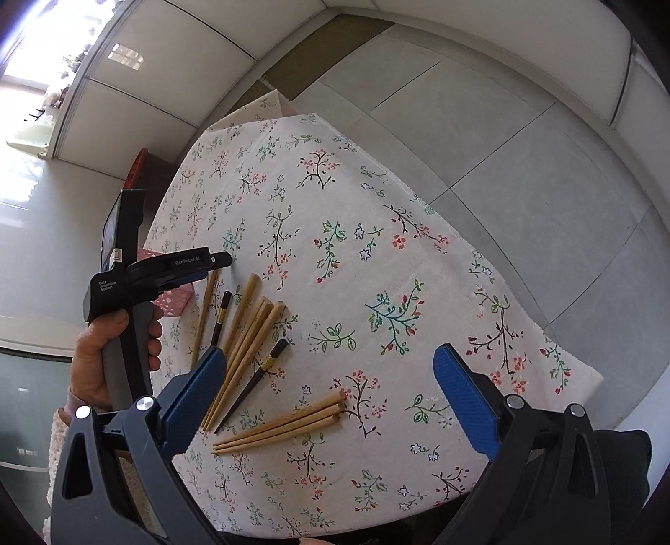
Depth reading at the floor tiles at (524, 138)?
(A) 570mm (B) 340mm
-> B
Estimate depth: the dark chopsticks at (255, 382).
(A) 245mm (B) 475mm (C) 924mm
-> A
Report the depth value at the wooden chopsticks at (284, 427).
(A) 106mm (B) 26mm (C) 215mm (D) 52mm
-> C
